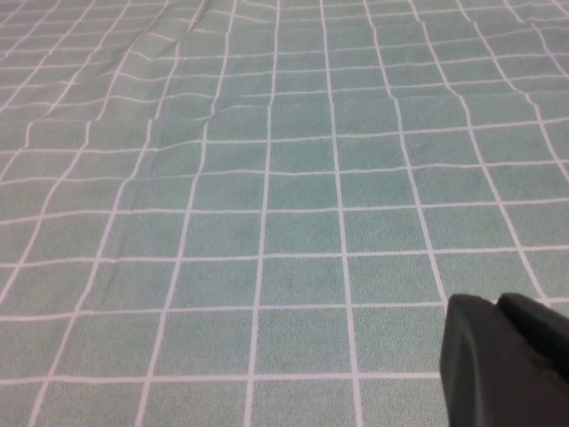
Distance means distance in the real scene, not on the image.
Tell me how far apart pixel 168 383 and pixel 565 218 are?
0.240m

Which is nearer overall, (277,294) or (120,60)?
(277,294)

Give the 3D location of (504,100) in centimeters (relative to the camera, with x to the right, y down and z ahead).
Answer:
(17.0, -9.2, 41.3)

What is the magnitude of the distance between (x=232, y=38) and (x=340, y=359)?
397 millimetres

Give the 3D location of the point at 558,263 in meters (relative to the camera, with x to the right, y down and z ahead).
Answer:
(0.149, 0.023, 0.290)

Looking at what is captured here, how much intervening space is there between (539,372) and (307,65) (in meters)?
0.447

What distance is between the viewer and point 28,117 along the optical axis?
469mm

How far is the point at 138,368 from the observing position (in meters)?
0.266

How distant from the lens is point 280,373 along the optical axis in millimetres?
256

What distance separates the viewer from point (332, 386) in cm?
24.9

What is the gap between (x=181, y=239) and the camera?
1.089 feet

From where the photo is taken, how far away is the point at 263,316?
0.927 feet

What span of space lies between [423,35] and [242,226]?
303mm

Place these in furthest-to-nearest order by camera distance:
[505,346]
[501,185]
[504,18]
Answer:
1. [504,18]
2. [501,185]
3. [505,346]

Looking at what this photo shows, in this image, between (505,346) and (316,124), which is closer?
(505,346)

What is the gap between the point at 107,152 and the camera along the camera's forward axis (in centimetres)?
41.5

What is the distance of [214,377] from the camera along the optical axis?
10.16 inches

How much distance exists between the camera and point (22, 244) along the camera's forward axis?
34.3 centimetres

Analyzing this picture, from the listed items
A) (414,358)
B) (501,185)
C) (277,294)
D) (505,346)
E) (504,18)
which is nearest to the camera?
(505,346)

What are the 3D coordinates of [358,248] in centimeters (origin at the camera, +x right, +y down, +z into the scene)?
(4.5, 1.6, 31.2)

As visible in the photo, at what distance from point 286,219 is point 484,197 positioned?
12.3cm

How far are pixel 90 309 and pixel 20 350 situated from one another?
0.127 ft
